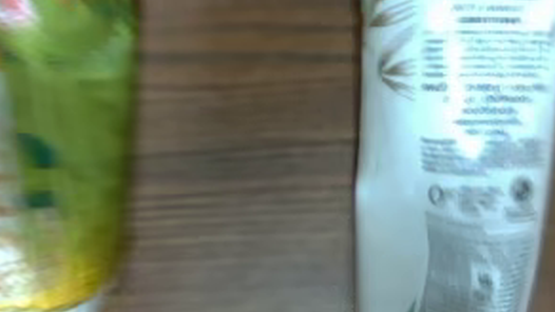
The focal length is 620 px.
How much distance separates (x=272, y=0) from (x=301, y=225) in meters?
0.08

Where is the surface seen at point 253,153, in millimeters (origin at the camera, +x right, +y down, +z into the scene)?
(-8, -1, 225)

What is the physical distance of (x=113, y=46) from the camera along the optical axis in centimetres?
20.4

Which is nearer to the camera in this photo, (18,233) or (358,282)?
(18,233)

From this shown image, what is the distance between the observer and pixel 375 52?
0.656ft

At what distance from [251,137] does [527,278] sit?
0.11 meters

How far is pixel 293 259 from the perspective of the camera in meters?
0.24

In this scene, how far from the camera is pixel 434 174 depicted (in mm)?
194

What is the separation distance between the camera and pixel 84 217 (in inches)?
8.12

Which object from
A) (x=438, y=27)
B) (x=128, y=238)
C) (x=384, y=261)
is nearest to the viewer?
(x=438, y=27)

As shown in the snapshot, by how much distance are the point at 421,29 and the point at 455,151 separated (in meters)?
0.04

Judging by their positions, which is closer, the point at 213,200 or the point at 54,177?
the point at 54,177

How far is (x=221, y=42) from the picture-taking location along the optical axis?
0.703ft

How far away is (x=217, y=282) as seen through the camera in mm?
242

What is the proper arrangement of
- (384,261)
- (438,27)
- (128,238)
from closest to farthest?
(438,27) → (384,261) → (128,238)

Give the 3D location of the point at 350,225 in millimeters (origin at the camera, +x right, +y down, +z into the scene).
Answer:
(28, 26, 230)

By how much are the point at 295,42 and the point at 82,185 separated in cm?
8.5

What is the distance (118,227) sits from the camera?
0.23 m

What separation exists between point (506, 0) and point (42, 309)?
0.575 ft

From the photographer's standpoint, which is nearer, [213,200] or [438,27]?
[438,27]

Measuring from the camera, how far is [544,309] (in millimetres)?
234

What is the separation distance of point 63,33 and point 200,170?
6.8 cm

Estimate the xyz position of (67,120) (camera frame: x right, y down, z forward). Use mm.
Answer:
(-67, -11, 201)
